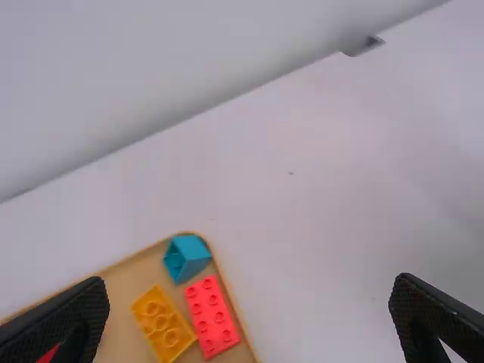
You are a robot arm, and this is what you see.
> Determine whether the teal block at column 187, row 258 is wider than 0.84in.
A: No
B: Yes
B
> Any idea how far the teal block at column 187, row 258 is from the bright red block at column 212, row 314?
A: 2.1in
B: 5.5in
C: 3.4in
A
